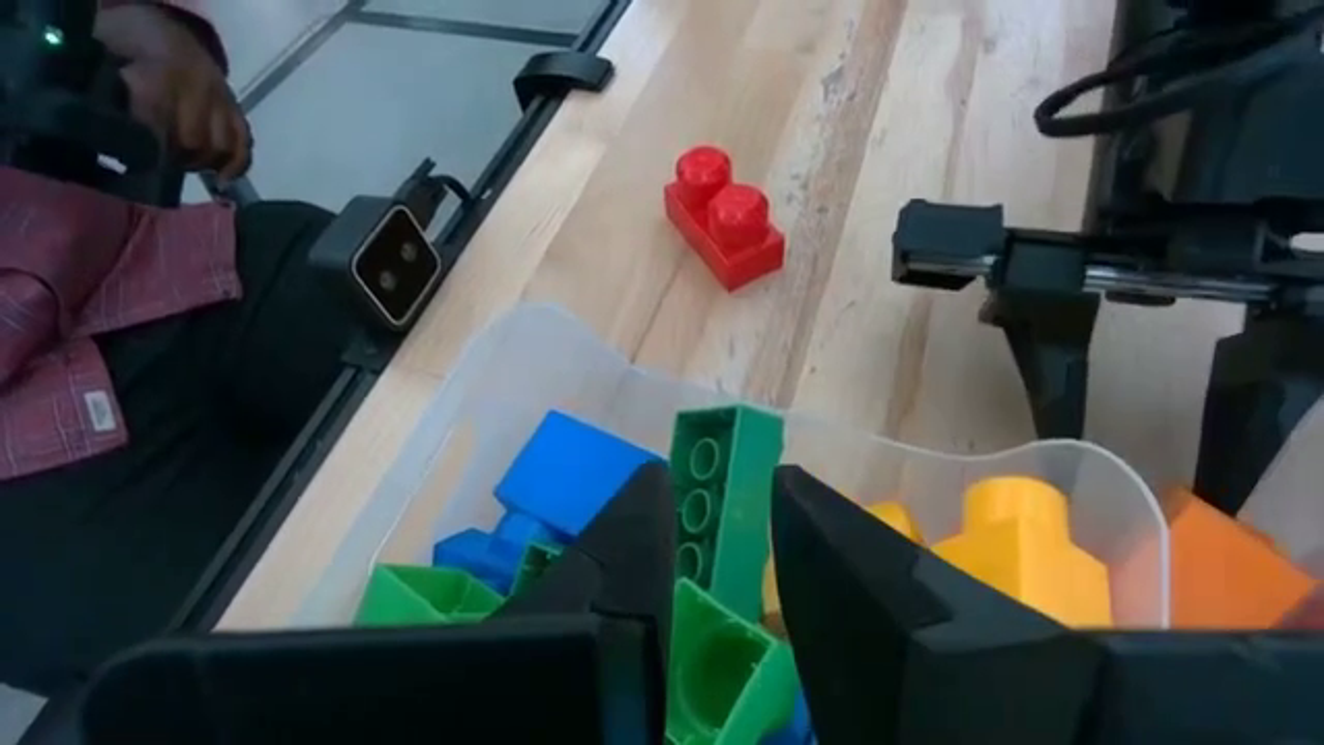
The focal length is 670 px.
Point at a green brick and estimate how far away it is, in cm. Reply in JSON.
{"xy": [725, 437], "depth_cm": 20.4}
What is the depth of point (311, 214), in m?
0.658
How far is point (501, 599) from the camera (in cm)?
18.3
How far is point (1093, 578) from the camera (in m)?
0.164
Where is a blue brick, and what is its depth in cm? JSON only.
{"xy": [576, 462], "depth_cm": 23.3}
